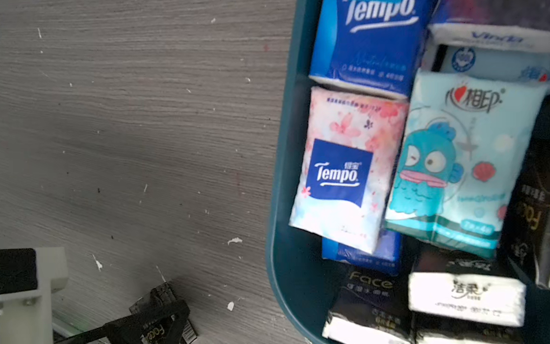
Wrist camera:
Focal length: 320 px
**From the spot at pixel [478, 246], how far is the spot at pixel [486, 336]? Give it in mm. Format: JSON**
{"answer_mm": 38}

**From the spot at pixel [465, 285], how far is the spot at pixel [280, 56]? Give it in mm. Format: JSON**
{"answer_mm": 188}

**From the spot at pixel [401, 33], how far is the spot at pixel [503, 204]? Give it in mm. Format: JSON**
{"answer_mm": 84}

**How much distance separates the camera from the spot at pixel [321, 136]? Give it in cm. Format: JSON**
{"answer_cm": 17}

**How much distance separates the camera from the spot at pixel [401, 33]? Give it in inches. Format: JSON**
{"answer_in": 6}

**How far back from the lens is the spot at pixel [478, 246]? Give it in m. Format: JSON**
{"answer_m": 0.13}

